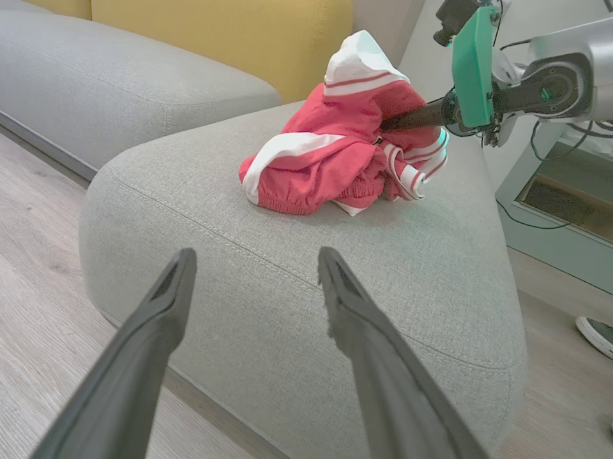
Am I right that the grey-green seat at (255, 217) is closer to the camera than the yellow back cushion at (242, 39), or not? yes
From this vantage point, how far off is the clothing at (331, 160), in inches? 12
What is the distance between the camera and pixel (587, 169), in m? 1.15
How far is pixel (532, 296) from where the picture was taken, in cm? 105
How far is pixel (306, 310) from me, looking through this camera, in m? 0.30
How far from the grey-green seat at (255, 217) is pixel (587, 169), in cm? 131
